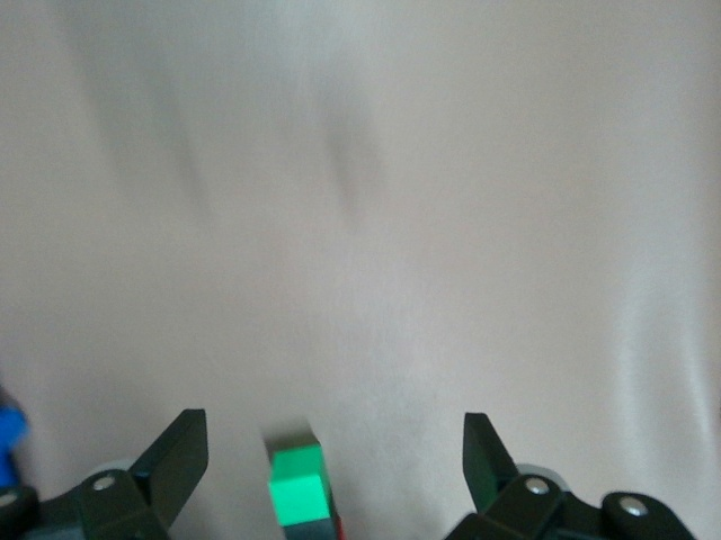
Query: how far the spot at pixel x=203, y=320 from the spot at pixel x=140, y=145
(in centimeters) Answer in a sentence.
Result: It's about 11 cm.
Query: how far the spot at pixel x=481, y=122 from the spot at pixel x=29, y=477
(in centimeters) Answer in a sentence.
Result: It's about 38 cm.
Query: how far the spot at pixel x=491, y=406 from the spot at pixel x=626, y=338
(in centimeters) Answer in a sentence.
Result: It's about 11 cm.
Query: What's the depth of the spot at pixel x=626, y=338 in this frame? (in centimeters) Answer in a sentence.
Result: It's about 32 cm away.
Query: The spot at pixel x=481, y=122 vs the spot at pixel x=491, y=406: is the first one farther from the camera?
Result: no
